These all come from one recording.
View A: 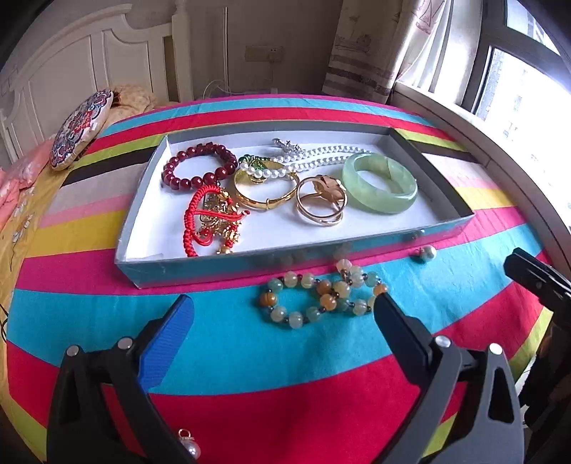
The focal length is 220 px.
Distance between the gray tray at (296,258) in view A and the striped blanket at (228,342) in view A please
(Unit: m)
The distance of the gray tray at (296,258) in view A from the striped blanket at (228,342) in view A is about 0.064 metres.
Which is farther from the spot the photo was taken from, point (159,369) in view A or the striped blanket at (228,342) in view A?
Between point (159,369) in view A and the striped blanket at (228,342) in view A, the object deeper in the scene is the striped blanket at (228,342) in view A.
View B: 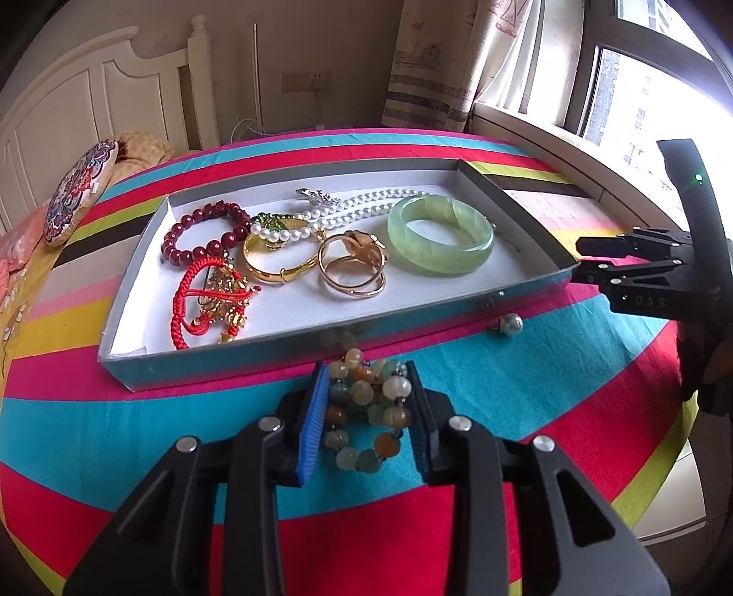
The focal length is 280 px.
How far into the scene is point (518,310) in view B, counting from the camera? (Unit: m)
Seen from the camera, point (518,310) in view B lies at a depth of 0.166 metres.
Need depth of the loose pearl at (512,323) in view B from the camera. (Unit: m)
Looking through the camera, the loose pearl at (512,323) in view B is about 0.146 metres away.
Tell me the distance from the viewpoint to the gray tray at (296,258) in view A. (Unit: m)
From the lens, the gray tray at (296,258) in view A is about 0.130 metres away.
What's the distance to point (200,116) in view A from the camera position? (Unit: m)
Point (200,116) in view A is at a depth of 0.319 metres.
